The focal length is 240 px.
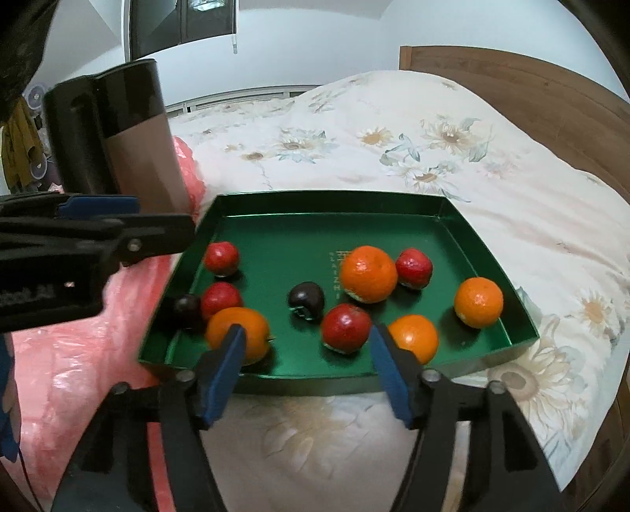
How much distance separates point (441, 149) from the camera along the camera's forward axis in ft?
1.400

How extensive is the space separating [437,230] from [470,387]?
0.245 m

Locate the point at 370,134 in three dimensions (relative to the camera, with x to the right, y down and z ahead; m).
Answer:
(0.150, -0.312, 0.509)

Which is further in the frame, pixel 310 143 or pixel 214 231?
pixel 310 143

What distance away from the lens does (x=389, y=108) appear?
53.9 centimetres

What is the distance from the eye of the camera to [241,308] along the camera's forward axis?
150 millimetres

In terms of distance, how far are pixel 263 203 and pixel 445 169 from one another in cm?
36.1

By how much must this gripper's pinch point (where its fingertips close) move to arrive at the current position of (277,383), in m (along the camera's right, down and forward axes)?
(-0.018, 0.029, -0.007)

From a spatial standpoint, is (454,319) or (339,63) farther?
(339,63)

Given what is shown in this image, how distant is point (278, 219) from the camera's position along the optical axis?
286mm

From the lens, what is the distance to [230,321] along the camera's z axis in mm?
140

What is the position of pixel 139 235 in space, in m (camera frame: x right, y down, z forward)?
(-0.064, -0.011, 0.076)

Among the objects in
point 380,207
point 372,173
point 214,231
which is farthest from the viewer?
point 372,173

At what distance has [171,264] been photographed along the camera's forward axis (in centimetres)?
22.2

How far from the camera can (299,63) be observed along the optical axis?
1392 millimetres

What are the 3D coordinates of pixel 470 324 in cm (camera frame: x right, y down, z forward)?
(12.9, 4.8, 15.7)

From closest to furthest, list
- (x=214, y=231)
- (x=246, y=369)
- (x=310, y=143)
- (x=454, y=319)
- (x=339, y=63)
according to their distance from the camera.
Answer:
1. (x=246, y=369)
2. (x=454, y=319)
3. (x=214, y=231)
4. (x=310, y=143)
5. (x=339, y=63)

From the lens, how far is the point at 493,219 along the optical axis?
0.904 feet

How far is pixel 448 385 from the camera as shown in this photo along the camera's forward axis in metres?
0.065

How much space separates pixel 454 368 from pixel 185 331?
7.80 inches

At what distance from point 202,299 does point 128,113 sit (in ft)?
0.676

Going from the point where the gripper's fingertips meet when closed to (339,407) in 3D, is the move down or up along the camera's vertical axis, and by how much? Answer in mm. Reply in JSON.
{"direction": "down", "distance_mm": 53}

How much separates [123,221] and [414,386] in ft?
0.394

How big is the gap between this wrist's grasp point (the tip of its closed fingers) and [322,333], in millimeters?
30

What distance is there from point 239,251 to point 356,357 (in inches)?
6.16

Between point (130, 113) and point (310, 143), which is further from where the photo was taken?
point (310, 143)

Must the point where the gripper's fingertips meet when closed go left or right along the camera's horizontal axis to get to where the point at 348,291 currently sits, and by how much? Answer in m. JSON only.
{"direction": "right", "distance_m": 0.029}
